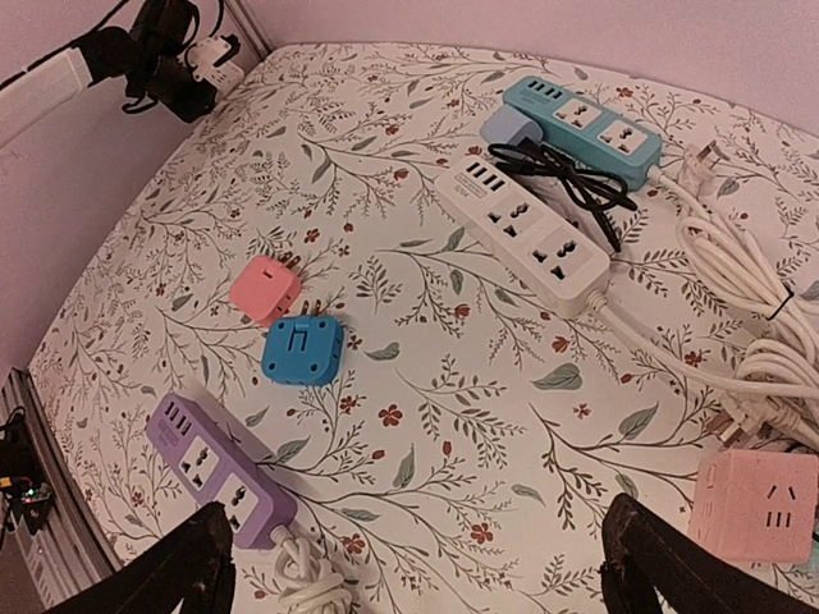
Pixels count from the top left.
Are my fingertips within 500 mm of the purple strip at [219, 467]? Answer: yep
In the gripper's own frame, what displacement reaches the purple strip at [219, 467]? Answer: left: 145 mm, down: 146 mm, forward: 152 mm
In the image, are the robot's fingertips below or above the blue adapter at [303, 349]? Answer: below
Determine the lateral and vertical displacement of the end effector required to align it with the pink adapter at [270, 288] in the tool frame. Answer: left: 125 mm, down: 57 mm
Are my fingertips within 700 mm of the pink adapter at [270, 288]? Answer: yep
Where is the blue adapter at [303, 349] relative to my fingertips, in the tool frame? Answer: left: 85 mm, down: 86 mm, forward: 229 mm
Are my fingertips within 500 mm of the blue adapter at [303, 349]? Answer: yep
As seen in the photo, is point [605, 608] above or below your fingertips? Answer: below
